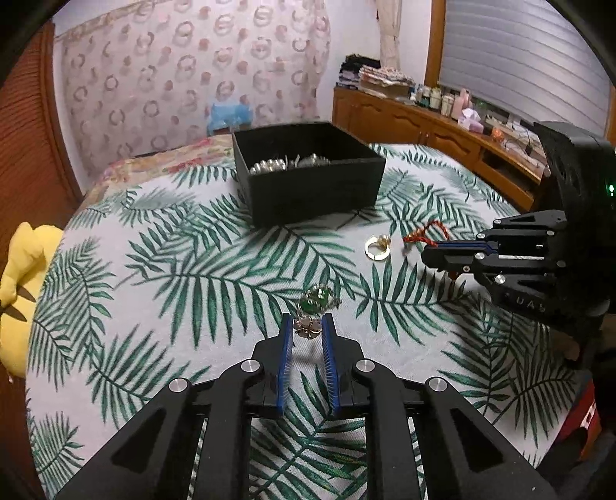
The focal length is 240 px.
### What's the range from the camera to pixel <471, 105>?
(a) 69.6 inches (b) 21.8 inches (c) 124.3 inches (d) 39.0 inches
d

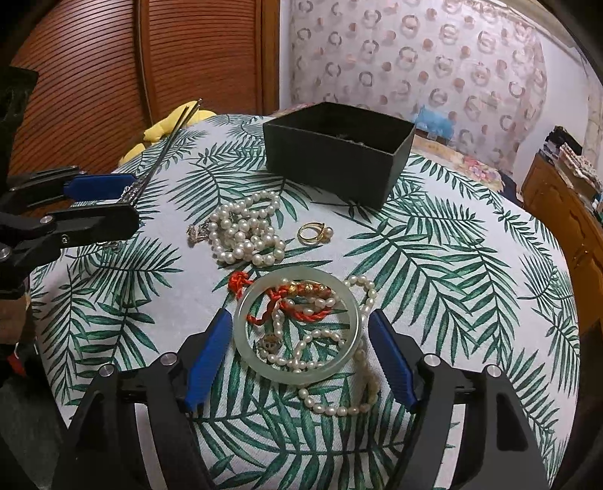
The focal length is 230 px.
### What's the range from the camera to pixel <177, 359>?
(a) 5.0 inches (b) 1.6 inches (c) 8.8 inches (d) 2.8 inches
d

